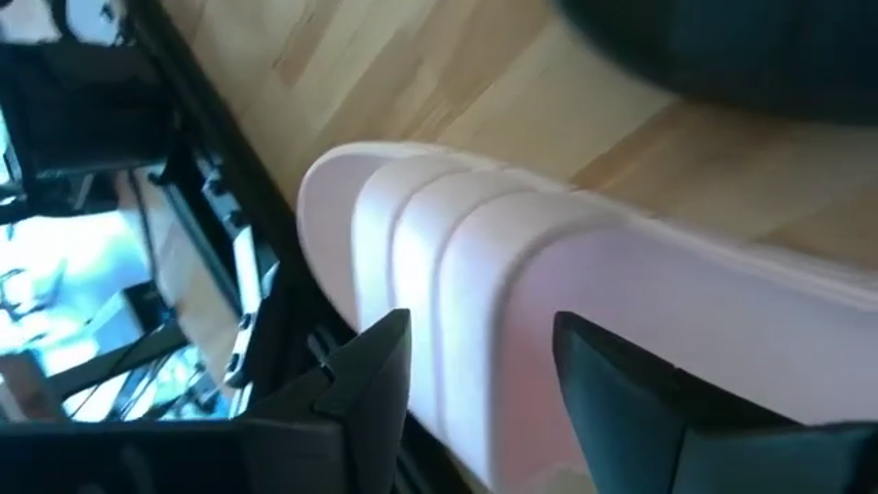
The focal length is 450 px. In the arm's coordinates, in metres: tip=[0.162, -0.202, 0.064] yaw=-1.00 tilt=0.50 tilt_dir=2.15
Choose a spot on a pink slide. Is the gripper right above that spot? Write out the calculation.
Pink slide: at (446, 235)
Spot straight below the gripper: (484, 327)
Gap right in the picture ≈ -0.016 m
Gap up in the picture ≈ 0.018 m
Picture right, in the arm's axes = (cos(yaw), sin(yaw)) = (cos(-1.00), sin(-1.00)) = (0.540, -0.841)
Picture up, in the arm's axes = (-sin(yaw), cos(yaw)) = (0.841, 0.540)
Move = gap right × picture right + gap up × picture up = -0.016 × (0.540, -0.841) + 0.018 × (0.841, 0.540) = (0.006, 0.023) m
Target = tip + move = (0.162, -0.202) + (0.006, 0.023) = (0.168, -0.179) m
Length of the move = √(0.006² + 0.023²) = 0.024 m
Lined up (within 0.02 m)? 0.024 ≥ 0.02, so no
